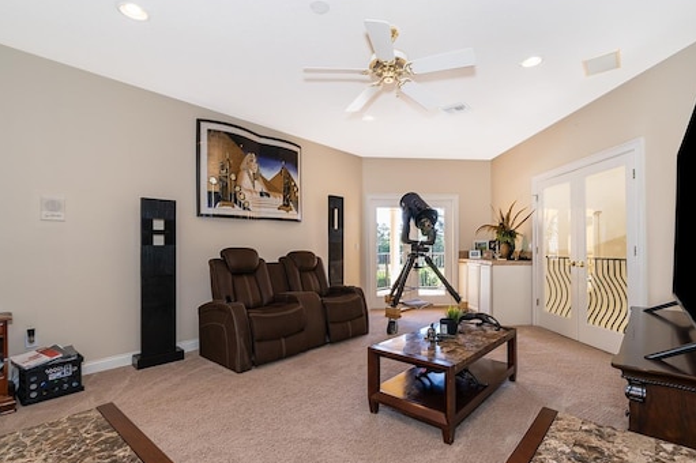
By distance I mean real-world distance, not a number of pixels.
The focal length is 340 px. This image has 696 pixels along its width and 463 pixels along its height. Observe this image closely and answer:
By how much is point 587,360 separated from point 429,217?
2212 mm

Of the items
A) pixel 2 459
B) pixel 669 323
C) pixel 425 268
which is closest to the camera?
pixel 2 459

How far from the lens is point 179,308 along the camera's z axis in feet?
12.0

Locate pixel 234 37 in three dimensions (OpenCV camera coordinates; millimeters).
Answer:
(-811, -1399, 2617)

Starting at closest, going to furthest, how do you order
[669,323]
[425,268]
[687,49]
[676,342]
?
[676,342]
[669,323]
[687,49]
[425,268]

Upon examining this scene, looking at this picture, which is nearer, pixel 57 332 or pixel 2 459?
pixel 2 459

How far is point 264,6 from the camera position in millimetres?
2269

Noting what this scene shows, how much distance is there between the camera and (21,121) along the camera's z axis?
2871 mm

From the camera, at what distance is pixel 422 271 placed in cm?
596

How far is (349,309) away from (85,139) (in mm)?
2985

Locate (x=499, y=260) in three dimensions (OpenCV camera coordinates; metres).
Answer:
(2.12, 0.42, 4.67)

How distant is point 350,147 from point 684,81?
3815 millimetres

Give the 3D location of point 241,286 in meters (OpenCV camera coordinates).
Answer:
(-1.12, 0.60, 3.69)

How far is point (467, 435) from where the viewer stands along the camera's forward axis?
1.93 metres

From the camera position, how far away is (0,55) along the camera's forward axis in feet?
9.20

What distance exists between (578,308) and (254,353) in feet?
11.6

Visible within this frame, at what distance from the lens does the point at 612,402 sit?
227 centimetres

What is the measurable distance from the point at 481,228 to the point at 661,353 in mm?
4348

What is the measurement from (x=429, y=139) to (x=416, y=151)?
2.22 ft

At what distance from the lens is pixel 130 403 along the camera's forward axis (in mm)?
2456

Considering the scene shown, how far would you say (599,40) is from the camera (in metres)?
2.52

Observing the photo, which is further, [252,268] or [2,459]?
[252,268]

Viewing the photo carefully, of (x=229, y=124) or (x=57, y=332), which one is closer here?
(x=57, y=332)
